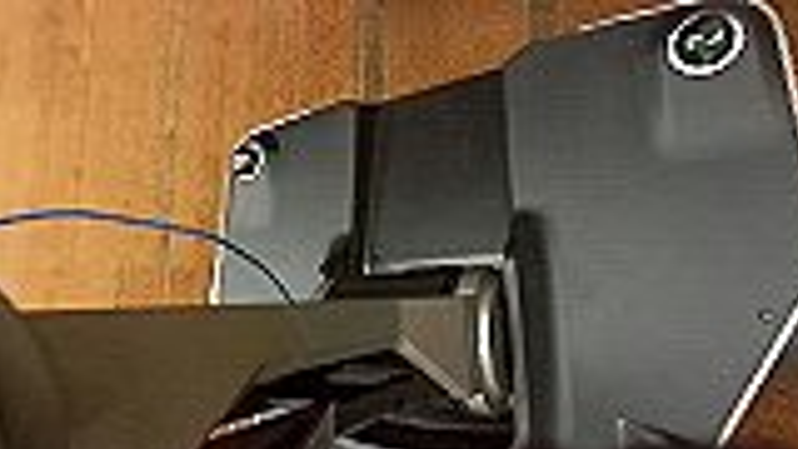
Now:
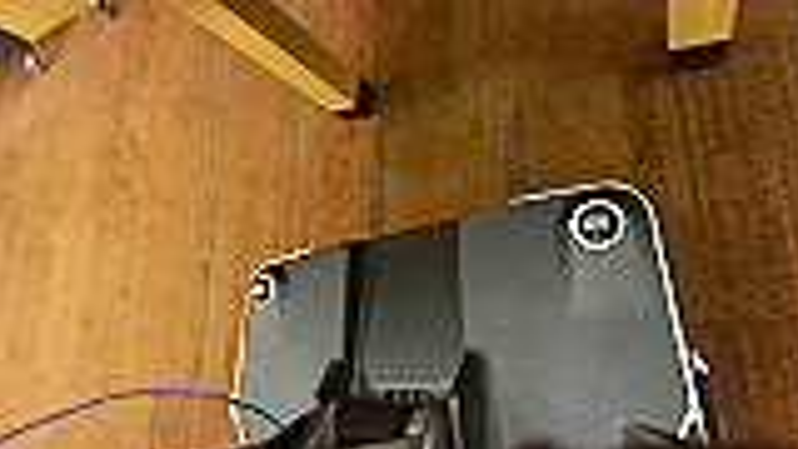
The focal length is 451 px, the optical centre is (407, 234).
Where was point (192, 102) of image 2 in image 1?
out of view
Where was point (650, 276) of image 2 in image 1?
[776, 99]
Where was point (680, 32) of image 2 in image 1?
out of view
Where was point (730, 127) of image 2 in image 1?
out of view
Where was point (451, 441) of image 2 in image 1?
[507, 311]
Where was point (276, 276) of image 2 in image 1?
[265, 146]
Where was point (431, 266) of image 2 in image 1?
[462, 123]
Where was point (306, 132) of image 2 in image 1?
out of view
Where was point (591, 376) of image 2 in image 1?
[687, 230]
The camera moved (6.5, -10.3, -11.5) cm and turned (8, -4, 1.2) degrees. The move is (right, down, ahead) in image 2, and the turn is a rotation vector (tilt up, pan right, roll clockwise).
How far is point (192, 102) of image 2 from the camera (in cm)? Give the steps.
Same point in image 1: out of view, so can't triangulate
Depth by eye ≈ 153.1 cm
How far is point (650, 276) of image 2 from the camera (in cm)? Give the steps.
Same point in image 1: (776, 99)
Lens distortion: small
Corrected for the turn = (776, 99) rotated by (-8, 4, -1.2) degrees = (816, 151)
Parallax in x = 816 − 650 = 166 px
Pixels from centre = 816 − 407 = 409 px
Depth = (focal length × move right − pixels from centre × move ahead) ÷ parallax = (451 × 6.5 − 409 × (-11.5)) ÷ 166 = (2931.5 − (-4703.5)) ÷ 166 = 7635 ÷ 166 = 46.0 cm
